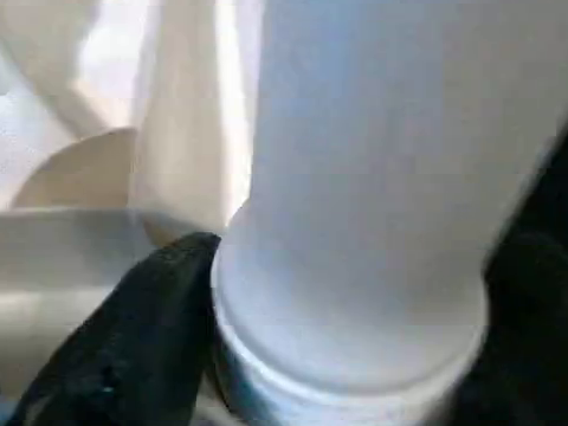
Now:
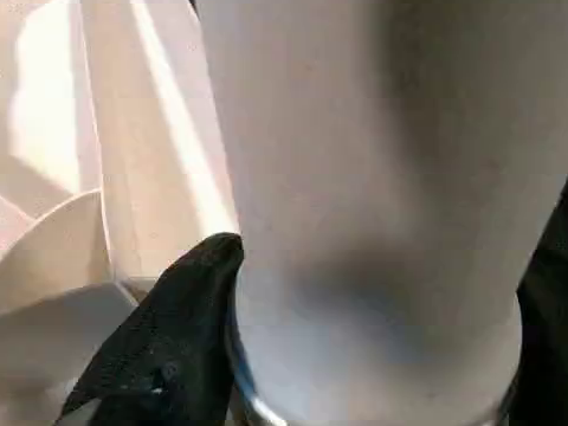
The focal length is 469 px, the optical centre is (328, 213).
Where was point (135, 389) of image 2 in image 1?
on the gripper
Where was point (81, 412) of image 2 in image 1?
on the gripper
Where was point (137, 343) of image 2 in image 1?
on the gripper
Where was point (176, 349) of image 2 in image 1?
on the gripper
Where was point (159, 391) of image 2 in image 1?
on the gripper
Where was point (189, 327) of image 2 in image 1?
on the gripper
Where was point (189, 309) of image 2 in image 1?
on the gripper
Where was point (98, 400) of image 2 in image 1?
on the gripper
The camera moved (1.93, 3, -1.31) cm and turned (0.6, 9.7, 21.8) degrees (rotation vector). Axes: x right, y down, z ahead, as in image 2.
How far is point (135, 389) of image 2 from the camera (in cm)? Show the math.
In image 1: it moves with the camera, so can't triangulate
Estimated depth ≈ 6.2 cm
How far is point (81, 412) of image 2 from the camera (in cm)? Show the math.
In image 1: it moves with the camera, so can't triangulate
Estimated depth ≈ 6.0 cm
